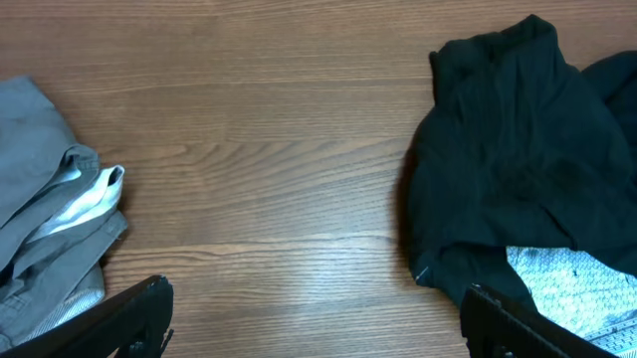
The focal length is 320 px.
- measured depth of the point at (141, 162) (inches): 15.1
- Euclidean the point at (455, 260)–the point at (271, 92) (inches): 12.0
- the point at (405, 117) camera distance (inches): 17.2
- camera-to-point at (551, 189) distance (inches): 14.7
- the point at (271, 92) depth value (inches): 17.0
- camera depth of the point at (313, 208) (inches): 15.0
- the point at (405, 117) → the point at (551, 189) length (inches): 7.6
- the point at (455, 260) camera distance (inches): 13.8
